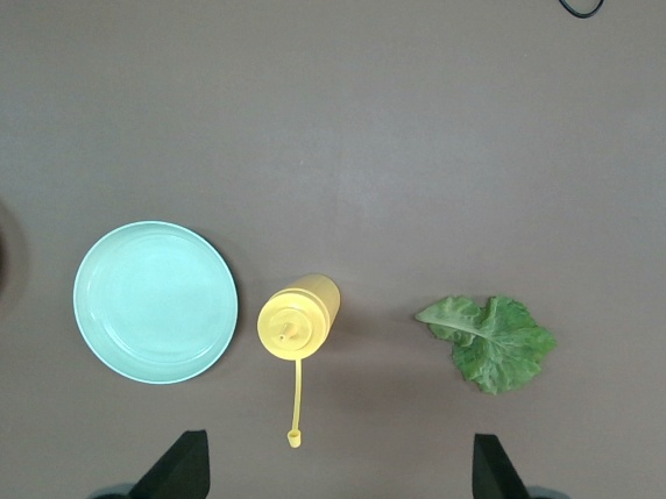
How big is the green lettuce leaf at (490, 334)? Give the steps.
Real size ≈ 13.8 cm
Edge pixels: (460, 297), (528, 381)
Size in the image = sqrt((528 - 460)^2 + (381 - 297)^2) = 108 px
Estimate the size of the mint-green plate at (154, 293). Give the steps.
Real size ≈ 19.9 cm
Edge pixels: (73, 302), (236, 302)
Size in the image = 236 - 73 = 163 px
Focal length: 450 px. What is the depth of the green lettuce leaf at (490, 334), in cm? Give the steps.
Depth = focal length * real size / size in the image = 450 * 13.8 / 108 = 57.5 cm
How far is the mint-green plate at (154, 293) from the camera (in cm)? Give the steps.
Depth = focal length * real size / size in the image = 450 * 19.9 / 163 = 54.9 cm
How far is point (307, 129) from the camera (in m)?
0.540
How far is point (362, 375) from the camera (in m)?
0.572
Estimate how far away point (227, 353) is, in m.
0.570
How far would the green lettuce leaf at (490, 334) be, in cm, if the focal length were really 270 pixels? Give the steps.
Depth = focal length * real size / size in the image = 270 * 13.8 / 108 = 34.5 cm
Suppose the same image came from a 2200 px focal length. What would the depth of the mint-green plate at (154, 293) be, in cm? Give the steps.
Depth = focal length * real size / size in the image = 2200 * 19.9 / 163 = 268.6 cm
